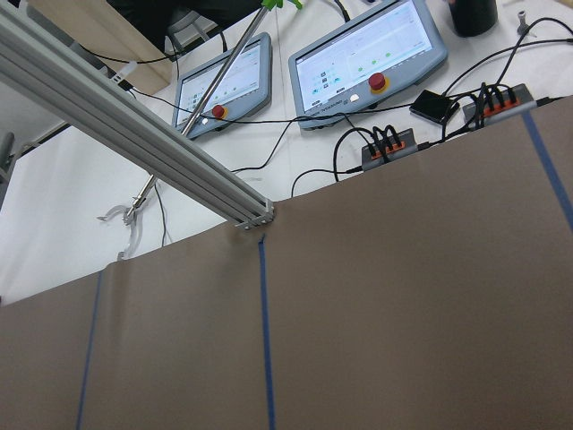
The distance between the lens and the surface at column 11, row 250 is 51.7 inches.
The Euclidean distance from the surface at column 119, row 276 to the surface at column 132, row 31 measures 27.8 inches.
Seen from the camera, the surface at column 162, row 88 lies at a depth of 47.6 inches.
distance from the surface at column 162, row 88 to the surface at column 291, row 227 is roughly 30.9 inches
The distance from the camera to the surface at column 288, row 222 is 25.2 inches.
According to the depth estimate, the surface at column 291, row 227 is 25.0 inches from the camera.
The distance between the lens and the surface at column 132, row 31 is 44.5 inches.
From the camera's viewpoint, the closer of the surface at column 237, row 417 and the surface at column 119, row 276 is the surface at column 237, row 417.
